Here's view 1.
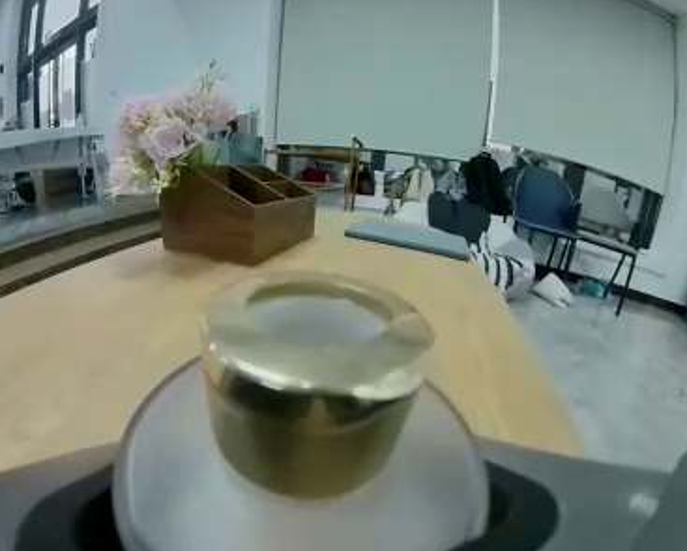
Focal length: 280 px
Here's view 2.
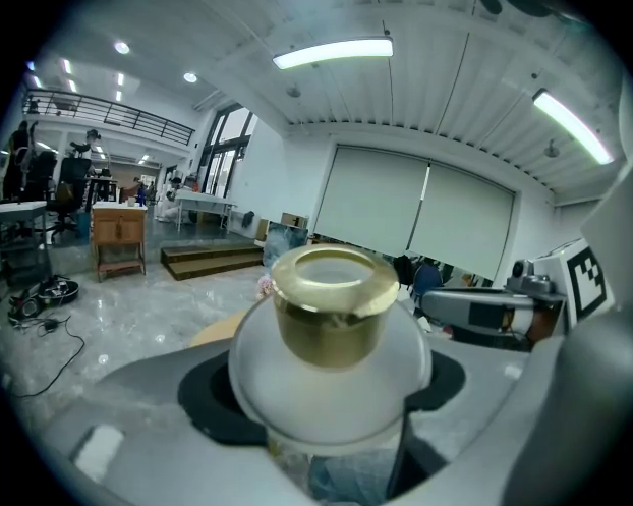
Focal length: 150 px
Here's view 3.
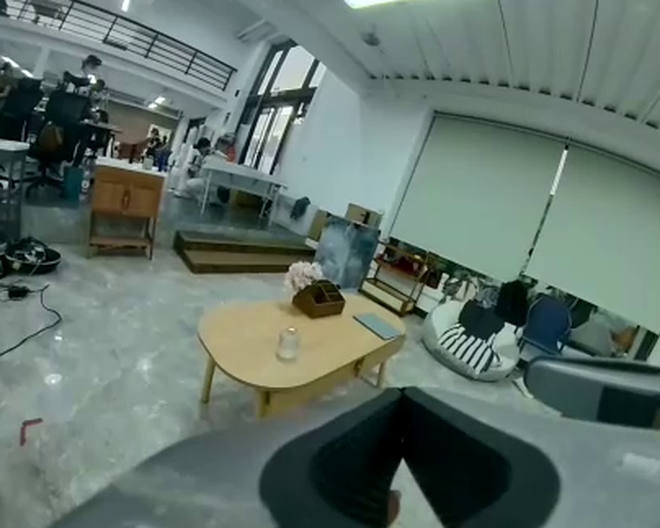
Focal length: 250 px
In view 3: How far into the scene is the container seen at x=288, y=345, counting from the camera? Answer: Approximately 75 cm
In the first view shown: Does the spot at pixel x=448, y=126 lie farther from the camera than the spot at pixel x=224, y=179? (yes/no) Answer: Yes
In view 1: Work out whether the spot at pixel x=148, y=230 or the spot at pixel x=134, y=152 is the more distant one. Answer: The spot at pixel x=148, y=230
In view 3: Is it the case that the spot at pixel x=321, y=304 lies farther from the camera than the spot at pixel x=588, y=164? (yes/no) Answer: No
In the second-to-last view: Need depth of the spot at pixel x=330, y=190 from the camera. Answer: Approximately 262 cm
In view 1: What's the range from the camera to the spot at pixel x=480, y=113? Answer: Approximately 188 cm
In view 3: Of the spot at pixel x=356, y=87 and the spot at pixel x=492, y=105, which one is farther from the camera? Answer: The spot at pixel x=356, y=87
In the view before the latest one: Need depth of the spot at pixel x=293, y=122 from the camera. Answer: Approximately 249 cm
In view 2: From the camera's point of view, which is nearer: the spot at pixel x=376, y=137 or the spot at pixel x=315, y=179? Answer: The spot at pixel x=376, y=137
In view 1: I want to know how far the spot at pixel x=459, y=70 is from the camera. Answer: Approximately 180 cm
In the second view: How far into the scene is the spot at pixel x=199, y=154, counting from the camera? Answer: Approximately 467 cm
